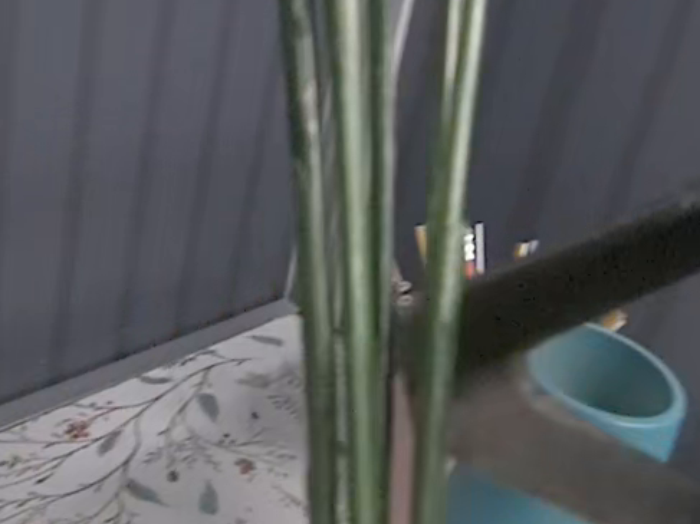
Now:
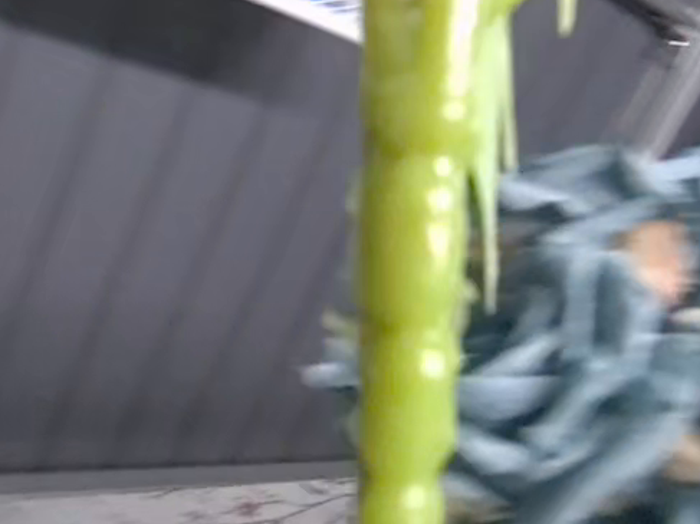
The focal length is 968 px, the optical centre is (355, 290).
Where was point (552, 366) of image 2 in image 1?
moved
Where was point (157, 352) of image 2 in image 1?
out of view
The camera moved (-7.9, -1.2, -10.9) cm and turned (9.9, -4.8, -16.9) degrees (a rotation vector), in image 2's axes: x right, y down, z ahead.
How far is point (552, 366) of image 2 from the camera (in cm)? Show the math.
Match in image 1: it moved, so can't triangulate
Depth by eye ~ 17.3 cm
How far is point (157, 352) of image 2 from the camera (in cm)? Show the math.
Match in image 1: out of view, so can't triangulate
Depth by eye ~ 67.3 cm
